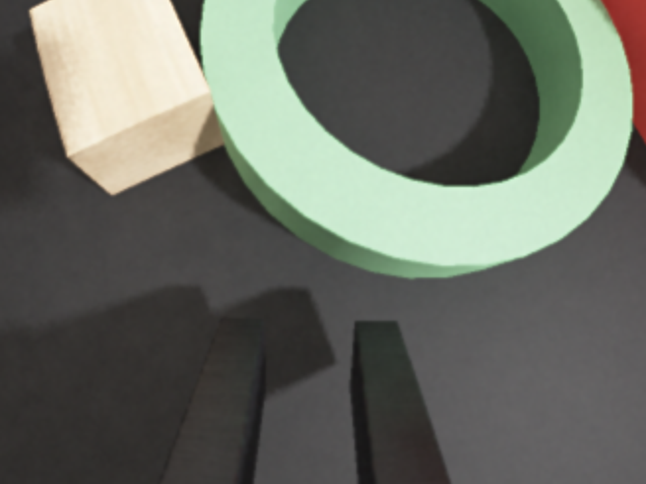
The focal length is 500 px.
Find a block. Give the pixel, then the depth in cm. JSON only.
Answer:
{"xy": [123, 77], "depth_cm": 8.8}

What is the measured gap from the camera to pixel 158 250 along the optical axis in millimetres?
113

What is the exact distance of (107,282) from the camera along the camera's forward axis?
111 mm

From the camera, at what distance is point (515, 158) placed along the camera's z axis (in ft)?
0.412

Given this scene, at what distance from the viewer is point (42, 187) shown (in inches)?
4.45

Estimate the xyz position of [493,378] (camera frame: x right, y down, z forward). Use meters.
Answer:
(0.042, 0.034, 0.115)

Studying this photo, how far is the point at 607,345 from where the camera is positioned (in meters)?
0.119

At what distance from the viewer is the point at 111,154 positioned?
9.4 cm

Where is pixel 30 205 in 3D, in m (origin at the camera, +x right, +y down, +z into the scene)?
(-0.075, -0.008, 0.112)

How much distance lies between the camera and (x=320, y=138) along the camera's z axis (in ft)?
0.316

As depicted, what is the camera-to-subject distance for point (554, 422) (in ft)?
0.376

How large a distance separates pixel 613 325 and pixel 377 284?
0.069m
